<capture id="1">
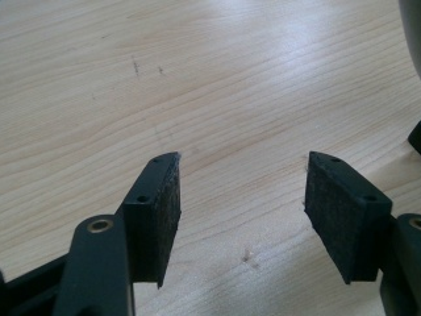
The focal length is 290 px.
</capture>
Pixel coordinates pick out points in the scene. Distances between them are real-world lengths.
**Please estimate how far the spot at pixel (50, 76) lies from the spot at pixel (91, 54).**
1.8 in

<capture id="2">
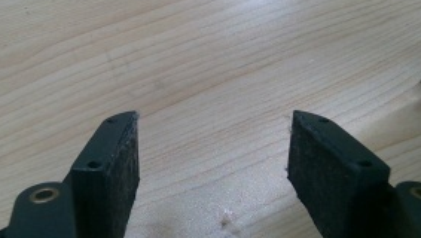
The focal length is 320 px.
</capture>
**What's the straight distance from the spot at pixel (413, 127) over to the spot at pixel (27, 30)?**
9.0 in

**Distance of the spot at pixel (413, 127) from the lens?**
6.5 in

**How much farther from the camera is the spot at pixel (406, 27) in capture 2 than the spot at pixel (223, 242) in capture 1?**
1.6 in

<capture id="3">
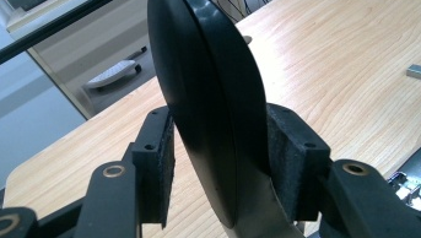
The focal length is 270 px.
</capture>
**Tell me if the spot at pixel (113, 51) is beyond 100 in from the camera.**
no

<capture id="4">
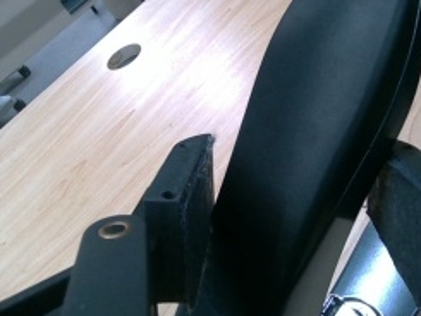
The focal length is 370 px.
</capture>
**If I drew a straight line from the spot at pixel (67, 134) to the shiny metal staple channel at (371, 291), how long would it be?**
14.0 in

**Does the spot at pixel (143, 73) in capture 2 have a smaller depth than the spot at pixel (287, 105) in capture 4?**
no

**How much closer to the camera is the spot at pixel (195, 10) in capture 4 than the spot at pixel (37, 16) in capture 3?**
25.5 in

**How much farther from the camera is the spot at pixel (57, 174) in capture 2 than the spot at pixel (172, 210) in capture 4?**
2.9 in

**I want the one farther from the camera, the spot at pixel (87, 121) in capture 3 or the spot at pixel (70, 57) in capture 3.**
the spot at pixel (70, 57) in capture 3

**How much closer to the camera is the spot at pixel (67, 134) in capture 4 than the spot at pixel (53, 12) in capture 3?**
27.9 in

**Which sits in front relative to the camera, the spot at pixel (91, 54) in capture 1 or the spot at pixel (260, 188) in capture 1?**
the spot at pixel (260, 188) in capture 1

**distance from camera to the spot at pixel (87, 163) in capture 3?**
17.8 in

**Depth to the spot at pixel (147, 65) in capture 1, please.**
10.6 in

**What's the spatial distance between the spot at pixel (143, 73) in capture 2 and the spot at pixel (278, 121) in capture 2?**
3.1 in

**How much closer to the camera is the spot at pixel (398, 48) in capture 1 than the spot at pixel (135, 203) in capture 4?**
3.6 in

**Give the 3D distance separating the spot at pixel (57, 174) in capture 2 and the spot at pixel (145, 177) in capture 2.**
1.7 in

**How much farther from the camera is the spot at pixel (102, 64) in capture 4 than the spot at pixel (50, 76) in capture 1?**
8.9 in

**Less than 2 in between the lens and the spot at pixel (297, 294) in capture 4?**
no

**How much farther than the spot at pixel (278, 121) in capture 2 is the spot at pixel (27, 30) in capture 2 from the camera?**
1.4 in

